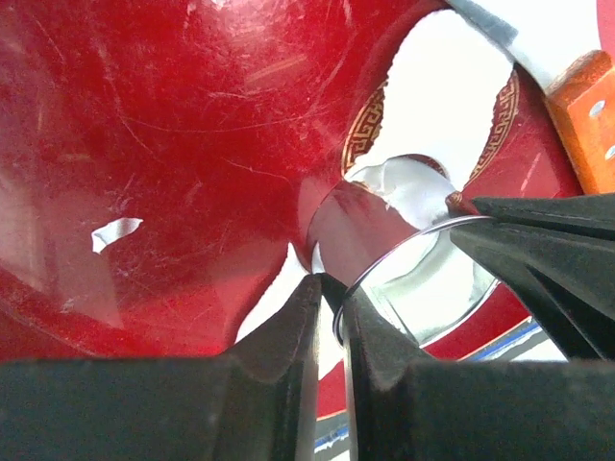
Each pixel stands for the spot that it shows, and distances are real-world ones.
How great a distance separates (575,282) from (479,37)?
7.2cm

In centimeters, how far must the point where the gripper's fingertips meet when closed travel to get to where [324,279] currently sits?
1.2

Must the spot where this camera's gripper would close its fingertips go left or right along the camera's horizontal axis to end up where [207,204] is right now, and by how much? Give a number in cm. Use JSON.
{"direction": "left", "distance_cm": 3.7}

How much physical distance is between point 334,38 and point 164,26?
0.039 meters

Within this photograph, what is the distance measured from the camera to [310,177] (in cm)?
13.1

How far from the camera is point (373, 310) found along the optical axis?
106 mm

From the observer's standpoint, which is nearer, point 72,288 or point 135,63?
point 135,63

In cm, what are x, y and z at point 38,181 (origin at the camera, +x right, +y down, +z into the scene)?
(-6.3, -1.1, 10.1)

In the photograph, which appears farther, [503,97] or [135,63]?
[503,97]

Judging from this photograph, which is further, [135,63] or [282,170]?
[282,170]

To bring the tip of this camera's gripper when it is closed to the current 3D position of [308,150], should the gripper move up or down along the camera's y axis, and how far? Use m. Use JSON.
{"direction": "up", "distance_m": 0.043}

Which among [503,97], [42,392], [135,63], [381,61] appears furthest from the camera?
[503,97]

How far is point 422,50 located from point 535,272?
72mm

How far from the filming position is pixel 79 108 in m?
0.093

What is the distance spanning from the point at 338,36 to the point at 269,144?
1.33 inches

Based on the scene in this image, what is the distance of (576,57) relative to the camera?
0.127 m

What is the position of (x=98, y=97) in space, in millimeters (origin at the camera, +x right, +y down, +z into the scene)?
(-45, -29, 93)

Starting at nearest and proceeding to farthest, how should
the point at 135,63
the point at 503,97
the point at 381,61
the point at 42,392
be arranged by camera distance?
the point at 42,392, the point at 135,63, the point at 381,61, the point at 503,97

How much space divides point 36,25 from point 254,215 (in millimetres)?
71

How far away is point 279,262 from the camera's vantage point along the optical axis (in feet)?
0.503

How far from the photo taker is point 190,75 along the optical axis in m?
0.097

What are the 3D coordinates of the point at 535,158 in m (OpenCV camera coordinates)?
(0.096, -0.030, 0.168)

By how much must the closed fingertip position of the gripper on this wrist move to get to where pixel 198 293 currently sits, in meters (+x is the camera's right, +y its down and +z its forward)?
(-0.046, 0.003, 0.000)

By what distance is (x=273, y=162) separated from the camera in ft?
0.401

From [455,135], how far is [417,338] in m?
0.079

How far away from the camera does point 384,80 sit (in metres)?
0.116

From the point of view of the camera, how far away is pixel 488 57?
12.2cm
